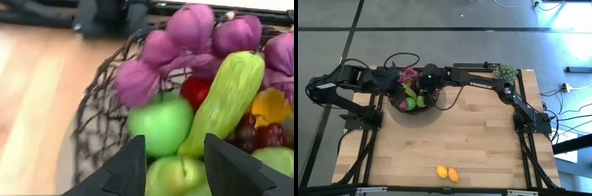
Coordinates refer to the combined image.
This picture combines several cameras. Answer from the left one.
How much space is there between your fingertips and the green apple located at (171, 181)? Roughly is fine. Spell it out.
twelve centimetres

